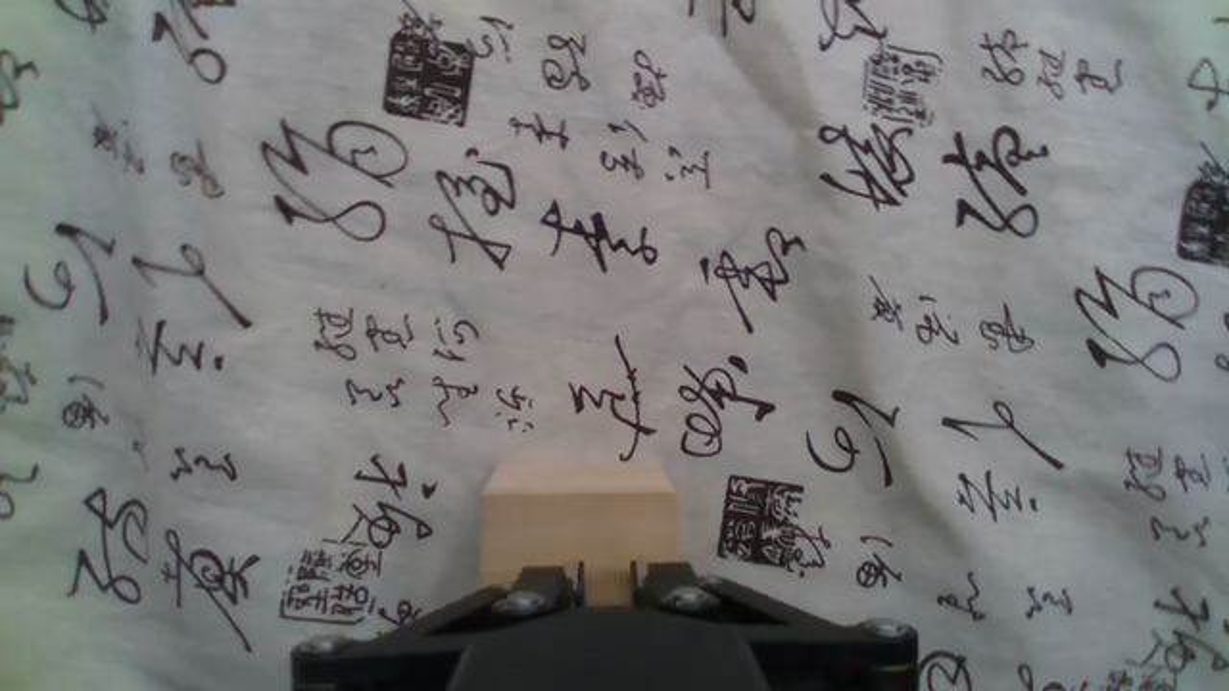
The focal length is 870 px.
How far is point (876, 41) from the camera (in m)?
0.323
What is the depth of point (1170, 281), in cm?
33.2
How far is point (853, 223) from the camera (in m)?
0.322
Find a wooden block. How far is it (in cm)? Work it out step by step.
Pixel: (578, 511)
Edges: (482, 534), (676, 534)
Apparent span = 676 - 482 = 194 px
Actual span ≈ 5.9 cm
Depth = focal length * actual span / apparent span = 870 * 5.9 / 194 = 26.5 cm
